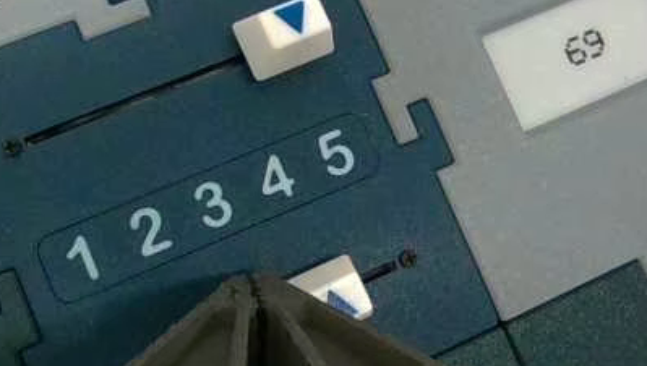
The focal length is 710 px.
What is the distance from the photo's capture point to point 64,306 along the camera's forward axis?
0.140 meters

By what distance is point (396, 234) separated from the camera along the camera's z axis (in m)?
0.161

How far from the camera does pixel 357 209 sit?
0.159 m

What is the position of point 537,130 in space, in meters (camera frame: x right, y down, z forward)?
(0.049, -0.012, 0.174)

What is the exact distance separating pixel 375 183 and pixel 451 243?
0.022m

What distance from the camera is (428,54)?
0.169 m

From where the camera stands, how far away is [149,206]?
147 millimetres

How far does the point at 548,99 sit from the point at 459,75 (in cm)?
2.3

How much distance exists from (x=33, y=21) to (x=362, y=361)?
10.2 centimetres

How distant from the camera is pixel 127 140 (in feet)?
0.484

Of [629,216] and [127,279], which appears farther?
[629,216]

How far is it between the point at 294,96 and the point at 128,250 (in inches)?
1.97

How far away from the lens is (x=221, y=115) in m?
0.154

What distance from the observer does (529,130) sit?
0.173m

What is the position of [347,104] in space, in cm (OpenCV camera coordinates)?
(0.5, -1.8, 16.2)

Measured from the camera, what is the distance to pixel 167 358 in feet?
0.308

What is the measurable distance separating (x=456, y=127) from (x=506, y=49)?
0.023m

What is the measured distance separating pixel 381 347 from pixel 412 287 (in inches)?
2.38

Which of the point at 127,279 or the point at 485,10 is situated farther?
the point at 485,10

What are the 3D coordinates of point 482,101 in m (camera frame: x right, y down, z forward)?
(0.036, -0.019, 0.171)
